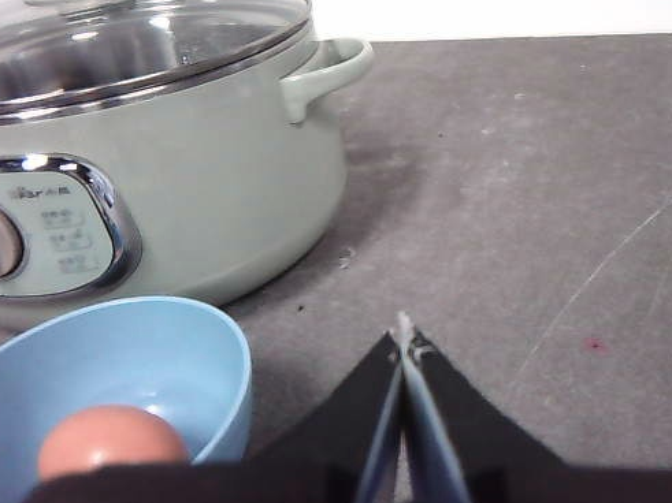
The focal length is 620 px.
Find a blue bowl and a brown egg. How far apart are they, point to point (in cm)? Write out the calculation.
Blue bowl: at (170, 357), depth ≈ 28.1 cm
Brown egg: at (97, 436), depth ≈ 23.3 cm
Offset in the image plane ≈ 2.2 cm
Depth offset = 28.1 − 23.3 = 4.8 cm
Total distance = √(offset in the image plane² + depth offset²) = √(2.2² + 4.8²) = 5.3 cm
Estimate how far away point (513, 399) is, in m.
0.281
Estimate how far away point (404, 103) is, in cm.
60.8
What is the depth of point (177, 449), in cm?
23.5
